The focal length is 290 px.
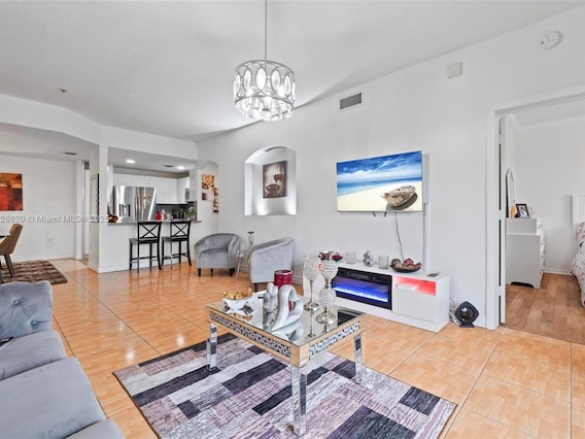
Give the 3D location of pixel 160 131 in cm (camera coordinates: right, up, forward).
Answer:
(-274, 184, 628)

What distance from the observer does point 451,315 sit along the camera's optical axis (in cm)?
306

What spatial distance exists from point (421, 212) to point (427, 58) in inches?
67.8

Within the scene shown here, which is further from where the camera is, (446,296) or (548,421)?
(446,296)

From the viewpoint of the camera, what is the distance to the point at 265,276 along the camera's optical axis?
14.4ft

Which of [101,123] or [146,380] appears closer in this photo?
[146,380]

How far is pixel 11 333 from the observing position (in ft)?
6.07

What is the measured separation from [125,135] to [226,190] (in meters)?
2.27

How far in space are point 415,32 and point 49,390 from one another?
3.62 meters

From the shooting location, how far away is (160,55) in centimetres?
325

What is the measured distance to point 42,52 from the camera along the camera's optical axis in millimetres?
3248

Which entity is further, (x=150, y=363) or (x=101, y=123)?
(x=101, y=123)

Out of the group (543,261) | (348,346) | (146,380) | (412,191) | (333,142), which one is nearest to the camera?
(146,380)

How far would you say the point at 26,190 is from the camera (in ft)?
24.4

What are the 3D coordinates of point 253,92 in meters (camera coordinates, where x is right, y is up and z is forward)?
(-0.30, 1.01, 2.35)

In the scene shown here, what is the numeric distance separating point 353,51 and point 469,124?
1429 millimetres

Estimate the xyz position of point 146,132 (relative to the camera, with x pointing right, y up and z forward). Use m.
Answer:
(-3.07, 1.84, 6.40)

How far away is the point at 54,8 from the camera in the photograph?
2577 mm

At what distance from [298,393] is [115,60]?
12.5 ft

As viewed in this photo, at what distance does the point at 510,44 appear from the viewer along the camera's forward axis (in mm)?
2708

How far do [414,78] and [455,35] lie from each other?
24.7 inches

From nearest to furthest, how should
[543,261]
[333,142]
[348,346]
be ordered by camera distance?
[348,346] < [333,142] < [543,261]

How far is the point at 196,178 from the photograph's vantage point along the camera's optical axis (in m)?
7.45
